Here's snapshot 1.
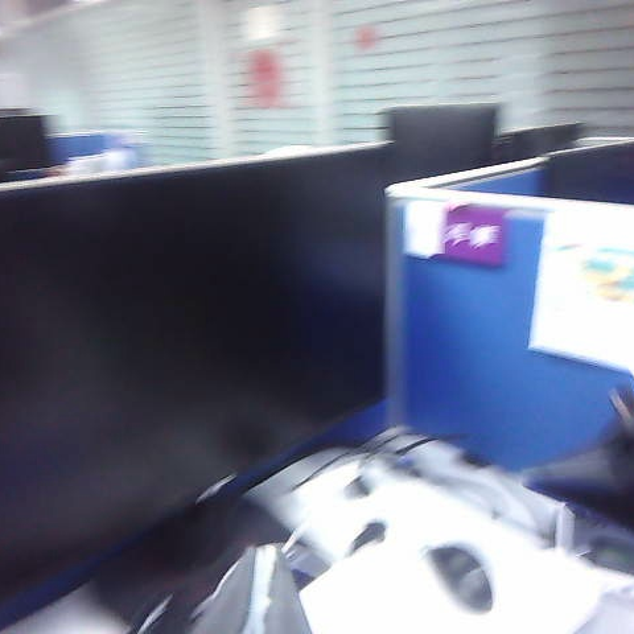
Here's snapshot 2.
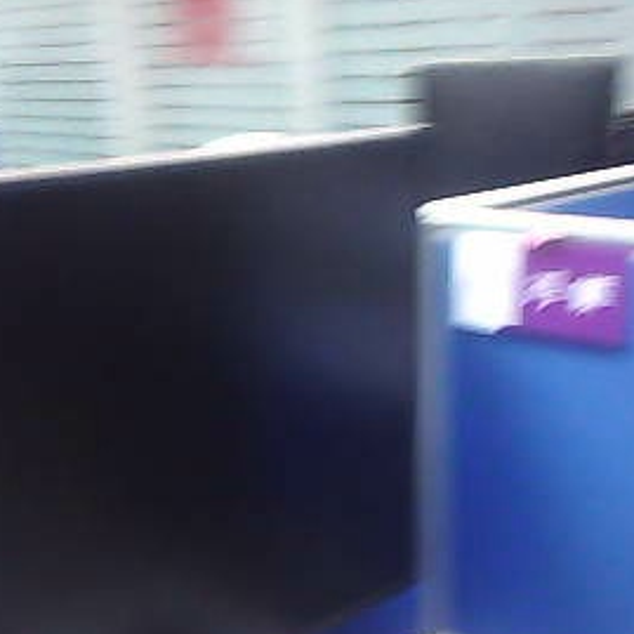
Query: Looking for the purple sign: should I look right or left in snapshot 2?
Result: right
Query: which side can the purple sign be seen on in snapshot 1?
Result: right
